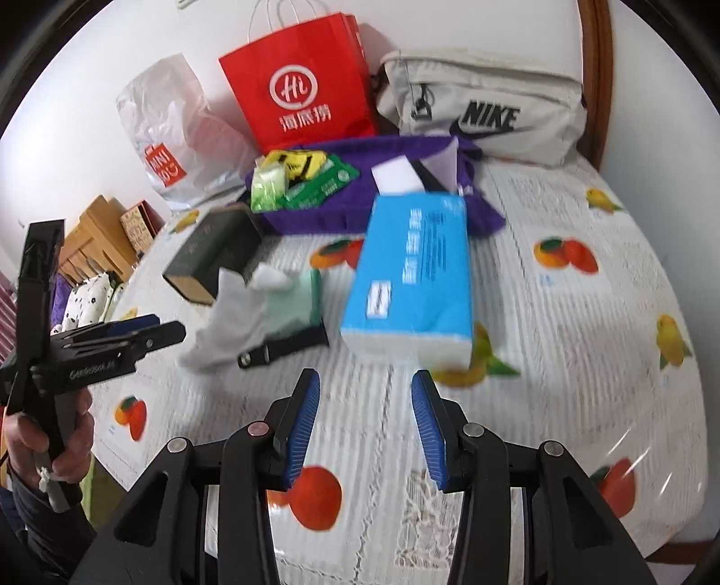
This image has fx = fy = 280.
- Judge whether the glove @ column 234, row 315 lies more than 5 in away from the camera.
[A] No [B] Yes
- B
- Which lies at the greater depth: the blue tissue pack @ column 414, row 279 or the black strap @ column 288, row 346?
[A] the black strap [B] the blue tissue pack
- A
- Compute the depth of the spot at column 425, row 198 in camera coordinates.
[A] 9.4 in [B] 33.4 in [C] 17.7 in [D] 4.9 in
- A
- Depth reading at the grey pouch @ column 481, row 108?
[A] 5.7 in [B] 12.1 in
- B
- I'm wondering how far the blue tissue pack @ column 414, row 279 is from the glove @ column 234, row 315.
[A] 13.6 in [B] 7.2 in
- B
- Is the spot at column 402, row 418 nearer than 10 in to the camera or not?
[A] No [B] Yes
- B
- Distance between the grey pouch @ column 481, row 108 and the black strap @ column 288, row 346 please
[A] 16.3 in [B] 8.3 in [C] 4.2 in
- A
